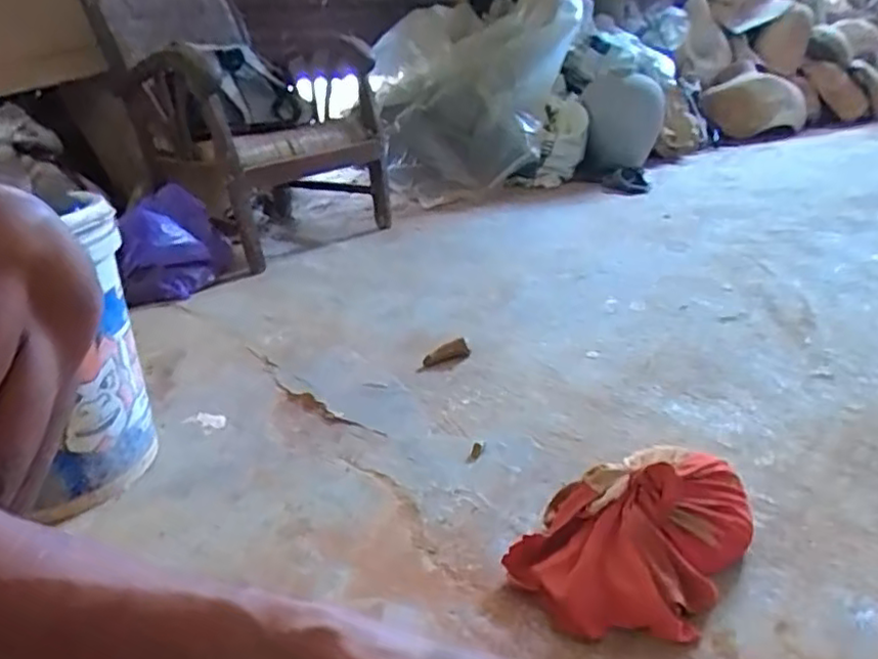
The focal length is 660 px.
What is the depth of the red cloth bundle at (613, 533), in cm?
68.5
